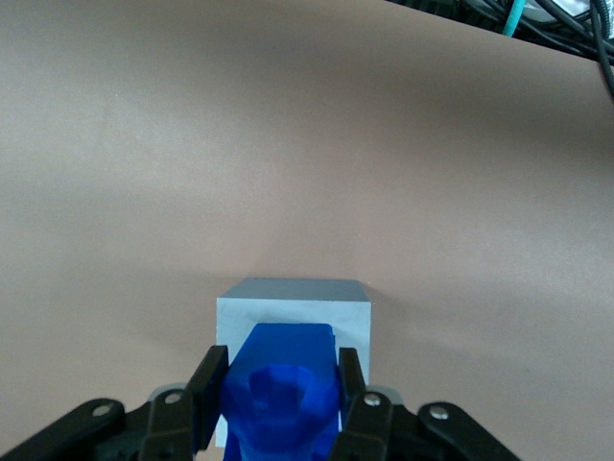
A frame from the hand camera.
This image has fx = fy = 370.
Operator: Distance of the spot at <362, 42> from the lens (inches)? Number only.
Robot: 11.2
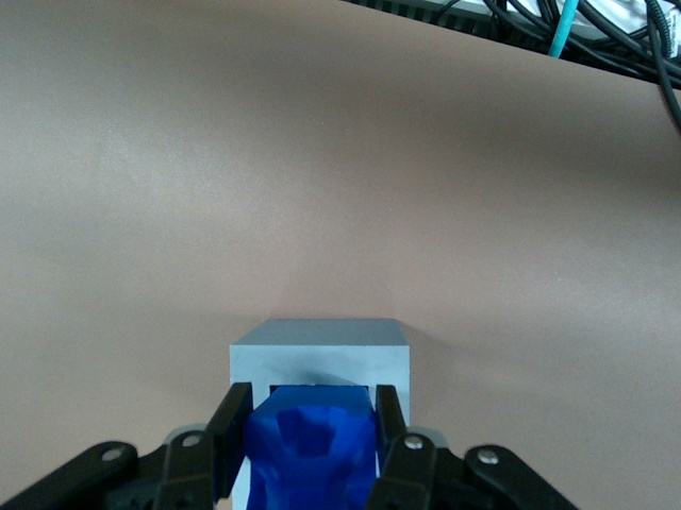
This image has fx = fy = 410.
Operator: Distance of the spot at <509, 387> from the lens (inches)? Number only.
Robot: 11.0
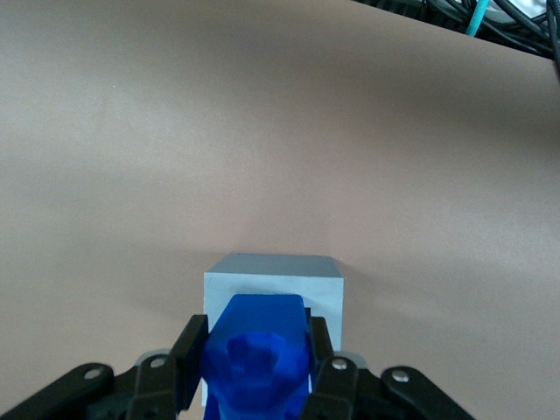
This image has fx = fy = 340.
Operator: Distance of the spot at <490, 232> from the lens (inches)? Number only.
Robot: 11.3
